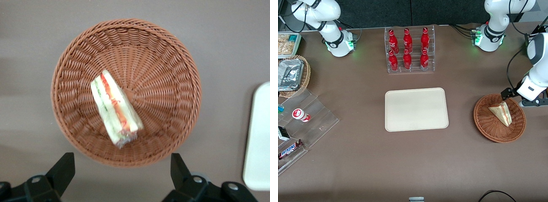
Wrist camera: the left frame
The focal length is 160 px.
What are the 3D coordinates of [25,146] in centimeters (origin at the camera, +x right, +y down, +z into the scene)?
(-26.7, 10.4, 39.2)

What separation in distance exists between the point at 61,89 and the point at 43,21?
0.156m

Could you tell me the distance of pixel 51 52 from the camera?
1.169 feet

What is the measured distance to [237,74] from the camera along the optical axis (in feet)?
1.204

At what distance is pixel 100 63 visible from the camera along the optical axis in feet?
1.147

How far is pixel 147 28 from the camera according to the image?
0.296 meters

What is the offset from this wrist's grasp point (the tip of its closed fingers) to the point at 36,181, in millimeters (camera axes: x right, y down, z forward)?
(-50, -3, -62)

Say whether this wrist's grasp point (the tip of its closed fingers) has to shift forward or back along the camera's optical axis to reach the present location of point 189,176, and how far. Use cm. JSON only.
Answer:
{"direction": "back", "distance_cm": 5.6}

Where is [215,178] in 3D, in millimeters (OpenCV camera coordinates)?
(200, 191, 410)

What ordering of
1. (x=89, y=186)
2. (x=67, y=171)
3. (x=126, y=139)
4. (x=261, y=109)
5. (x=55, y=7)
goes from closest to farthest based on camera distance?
(x=67, y=171) → (x=126, y=139) → (x=55, y=7) → (x=261, y=109) → (x=89, y=186)

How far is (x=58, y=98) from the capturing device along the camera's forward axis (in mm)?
325

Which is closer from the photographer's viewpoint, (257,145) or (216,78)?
(216,78)

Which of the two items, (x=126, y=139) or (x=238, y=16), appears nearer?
(x=126, y=139)

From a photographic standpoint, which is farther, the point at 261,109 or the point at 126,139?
the point at 261,109

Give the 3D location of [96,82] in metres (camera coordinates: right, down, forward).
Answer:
(-0.079, -0.041, 0.322)

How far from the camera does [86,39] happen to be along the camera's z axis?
0.306 m

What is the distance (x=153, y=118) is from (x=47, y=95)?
0.248 m

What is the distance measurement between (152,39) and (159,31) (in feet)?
0.079

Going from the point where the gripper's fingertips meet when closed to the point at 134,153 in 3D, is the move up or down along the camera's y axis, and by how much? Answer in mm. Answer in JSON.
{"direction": "down", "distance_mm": 59}

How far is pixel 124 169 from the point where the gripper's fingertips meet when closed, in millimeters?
266

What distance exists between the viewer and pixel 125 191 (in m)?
0.414

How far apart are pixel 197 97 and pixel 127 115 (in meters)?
0.144

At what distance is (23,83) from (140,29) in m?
0.285

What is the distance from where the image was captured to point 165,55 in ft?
1.096

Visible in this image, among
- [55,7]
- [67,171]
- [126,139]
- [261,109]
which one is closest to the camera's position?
[67,171]

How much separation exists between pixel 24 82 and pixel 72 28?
16.3 cm

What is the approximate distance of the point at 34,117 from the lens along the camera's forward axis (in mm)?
380
